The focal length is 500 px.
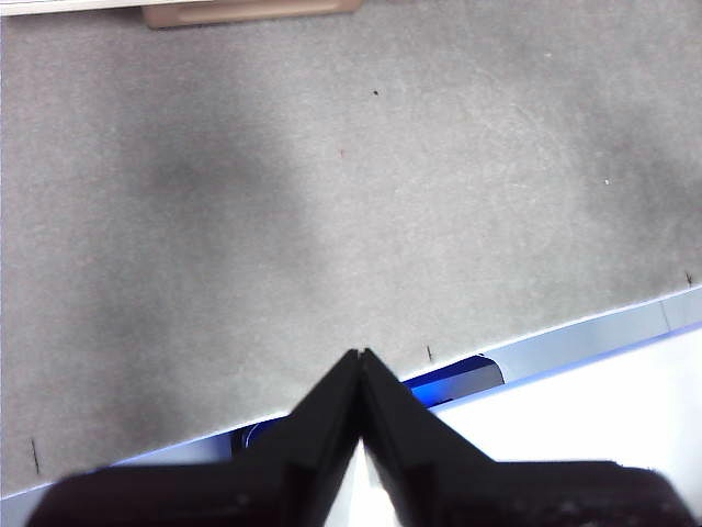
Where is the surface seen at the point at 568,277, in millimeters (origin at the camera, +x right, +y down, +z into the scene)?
(148, 9, 354)

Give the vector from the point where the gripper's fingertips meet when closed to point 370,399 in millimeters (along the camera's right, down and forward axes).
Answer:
(1, -2, -20)

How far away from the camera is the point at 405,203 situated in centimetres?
33.1

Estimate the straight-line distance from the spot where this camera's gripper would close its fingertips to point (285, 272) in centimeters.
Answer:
18.8

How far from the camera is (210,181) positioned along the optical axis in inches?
11.83

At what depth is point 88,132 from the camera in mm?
287

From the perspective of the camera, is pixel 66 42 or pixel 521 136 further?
pixel 521 136

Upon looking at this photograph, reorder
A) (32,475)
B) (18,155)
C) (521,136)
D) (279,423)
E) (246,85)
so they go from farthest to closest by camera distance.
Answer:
(521,136)
(246,85)
(18,155)
(32,475)
(279,423)

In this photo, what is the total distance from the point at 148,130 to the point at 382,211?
150 millimetres

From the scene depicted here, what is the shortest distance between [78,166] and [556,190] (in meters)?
0.312

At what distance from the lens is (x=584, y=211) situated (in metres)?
0.366

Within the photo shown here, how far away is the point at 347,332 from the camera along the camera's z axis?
0.308 m

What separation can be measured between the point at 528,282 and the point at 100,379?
27.2 centimetres

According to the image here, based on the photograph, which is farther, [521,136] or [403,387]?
[521,136]

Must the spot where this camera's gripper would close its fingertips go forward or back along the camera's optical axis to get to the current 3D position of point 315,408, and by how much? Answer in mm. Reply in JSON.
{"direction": "back", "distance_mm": 27}

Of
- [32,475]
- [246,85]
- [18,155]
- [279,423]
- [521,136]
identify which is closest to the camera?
[279,423]

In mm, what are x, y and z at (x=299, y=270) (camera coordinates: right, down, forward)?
(-37, 4, 306)

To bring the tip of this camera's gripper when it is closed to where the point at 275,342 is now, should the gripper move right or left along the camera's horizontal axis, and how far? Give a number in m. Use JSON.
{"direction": "left", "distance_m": 0.051}

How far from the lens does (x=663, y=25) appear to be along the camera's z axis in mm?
412

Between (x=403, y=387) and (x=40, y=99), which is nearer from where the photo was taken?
(x=403, y=387)

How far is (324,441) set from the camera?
0.277 feet

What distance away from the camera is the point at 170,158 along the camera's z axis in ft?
0.972

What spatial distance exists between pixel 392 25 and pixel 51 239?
0.256 meters

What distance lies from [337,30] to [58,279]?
9.13 inches

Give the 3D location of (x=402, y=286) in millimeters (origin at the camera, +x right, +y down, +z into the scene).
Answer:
(28, 14, 322)

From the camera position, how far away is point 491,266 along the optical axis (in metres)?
0.340

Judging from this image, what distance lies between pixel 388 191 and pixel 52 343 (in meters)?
0.213
